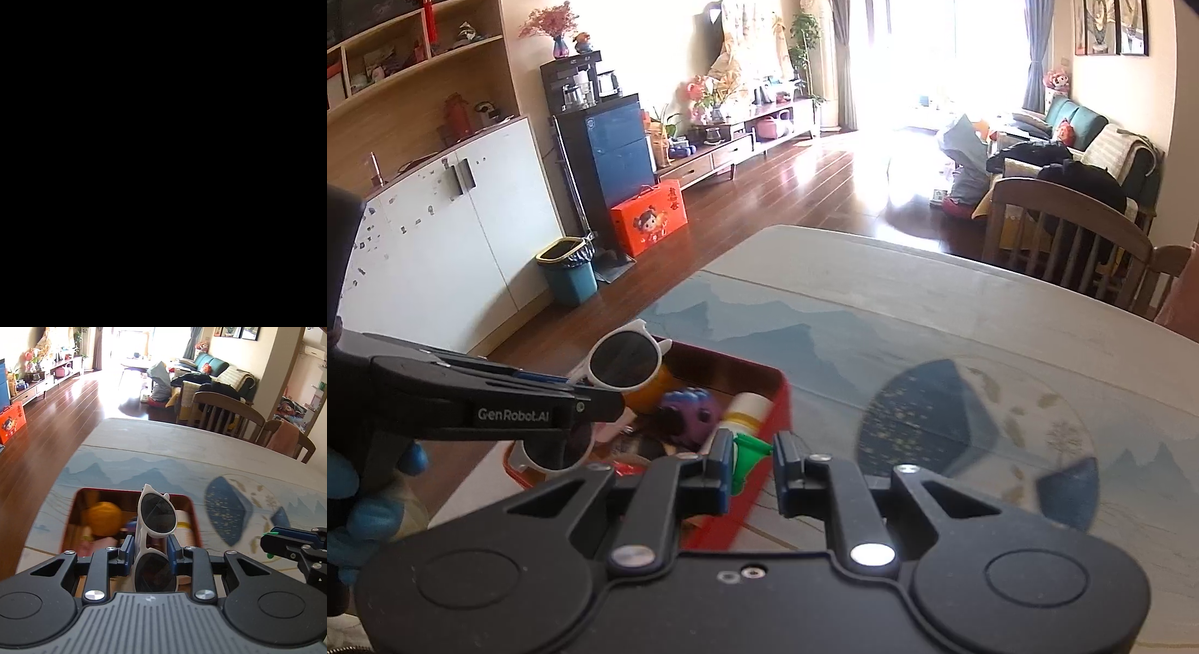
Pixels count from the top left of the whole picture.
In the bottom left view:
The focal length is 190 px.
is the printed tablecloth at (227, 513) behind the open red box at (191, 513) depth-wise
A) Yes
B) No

A

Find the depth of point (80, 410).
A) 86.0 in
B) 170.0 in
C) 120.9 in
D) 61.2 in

A

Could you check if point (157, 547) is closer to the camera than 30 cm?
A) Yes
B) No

A

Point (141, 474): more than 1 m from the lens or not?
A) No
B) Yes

A

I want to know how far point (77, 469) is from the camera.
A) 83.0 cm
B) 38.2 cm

B

